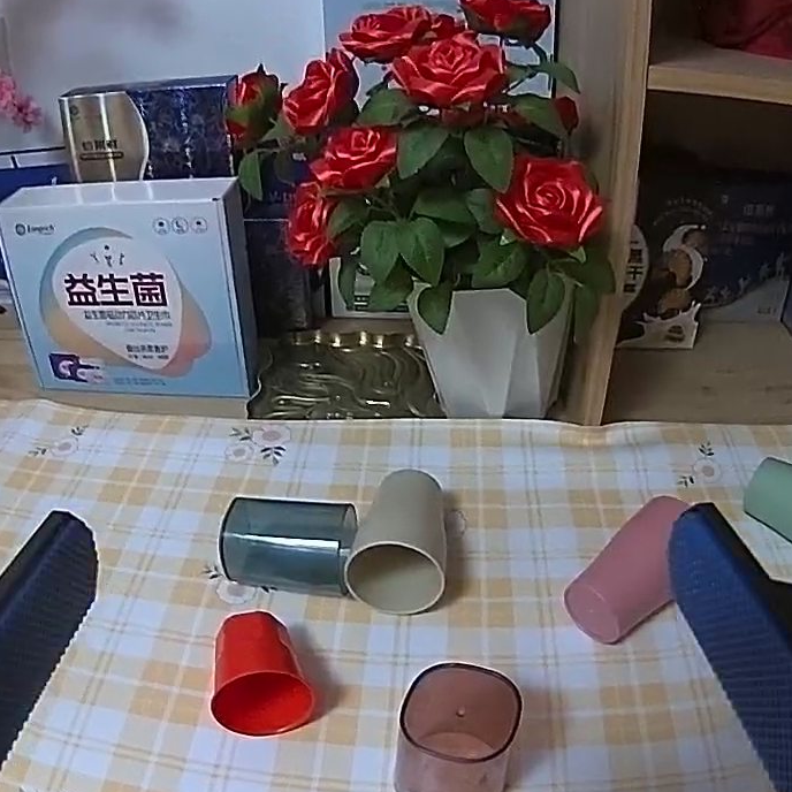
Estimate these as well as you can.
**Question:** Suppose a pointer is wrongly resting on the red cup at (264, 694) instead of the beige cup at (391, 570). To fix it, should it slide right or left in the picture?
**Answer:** right

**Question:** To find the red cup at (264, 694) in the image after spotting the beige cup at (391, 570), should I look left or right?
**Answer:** left

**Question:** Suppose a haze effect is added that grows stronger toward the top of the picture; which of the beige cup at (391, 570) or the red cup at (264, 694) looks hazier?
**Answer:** the beige cup

